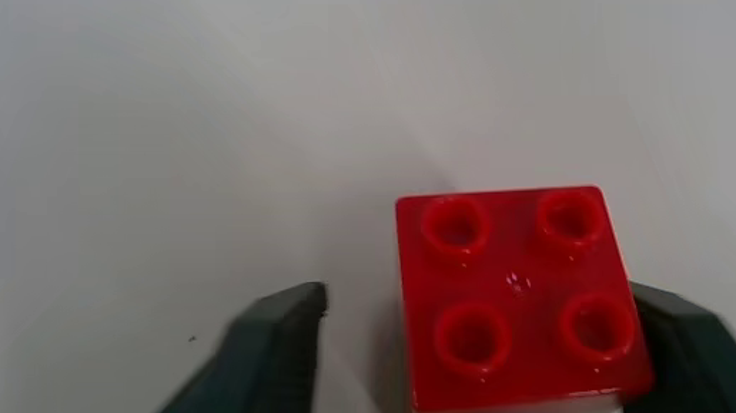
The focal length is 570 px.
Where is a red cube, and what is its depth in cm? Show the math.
Location: (524, 336)
Endpoints: (406, 324), (635, 311)
Size in pixels = √((635 - 406)² + (324 - 311)²) = 229 px
Actual size ≈ 3.2 cm
Distance from the camera = focal length × actual size / size in pixels = 570 × 3.2 / 229 = 8.0 cm
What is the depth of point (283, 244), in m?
0.116
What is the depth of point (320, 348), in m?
0.105
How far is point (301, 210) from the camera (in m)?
0.120
